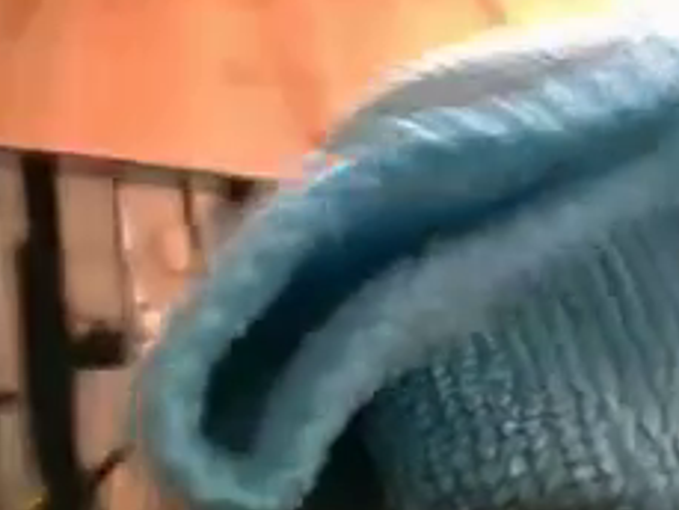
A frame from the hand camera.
Q1. How far is the surface at (671, 324) from me, looking through this camera? Report lengths in centimetres.
A1. 7.6 cm

Q2. Find which of the surface at (34, 96) and the surface at (481, 235) lies farther from the camera.
A2. The surface at (34, 96)

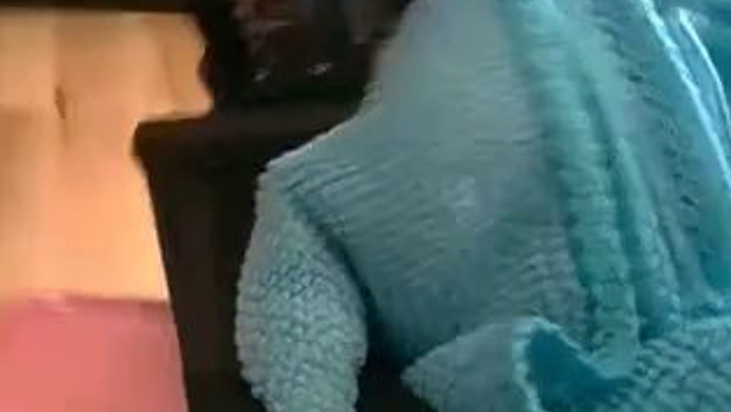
Q3. How far is the surface at (182, 47) from me, looking through this camera? Report lengths in centimetres.
A3. 47.3 cm

Q4. Find which of the surface at (82, 182) and the surface at (559, 215) lies farther from the camera.
A4. The surface at (82, 182)

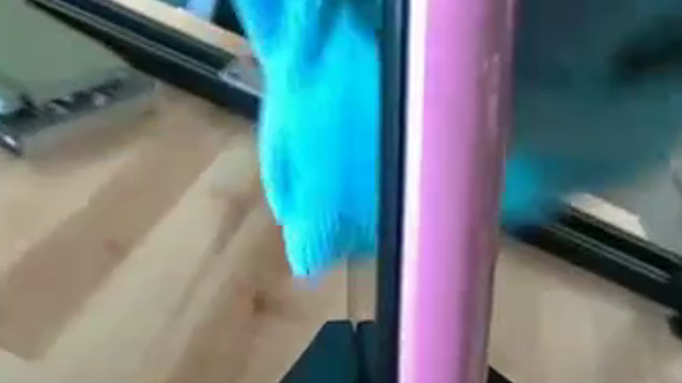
Q5. How far is the surface at (533, 263) from me, looking through this camera? Report lengths in centimetres.
A5. 56.4 cm

Q6. Find which of the surface at (465, 318) and the surface at (193, 23) lies farther from the camera.
A6. The surface at (193, 23)

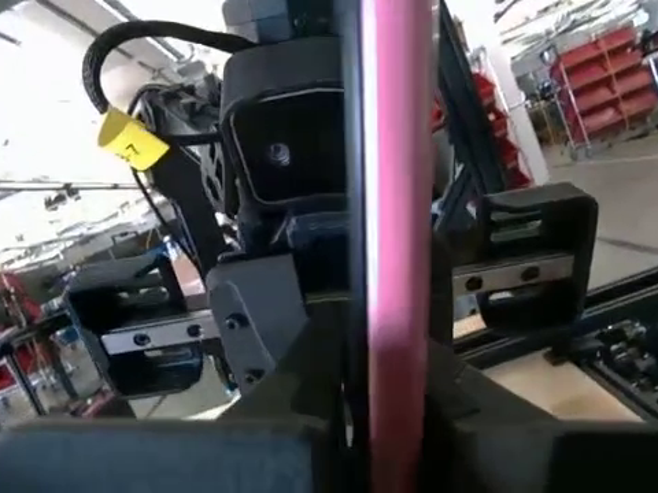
Q7. How far is the surface at (425, 248) from me, looking through this camera? Report lengths in centimetres.
A7. 6.4 cm

Q8. Find which of the surface at (10, 226) and the surface at (248, 163) lies farther from the camera.
A8. The surface at (10, 226)

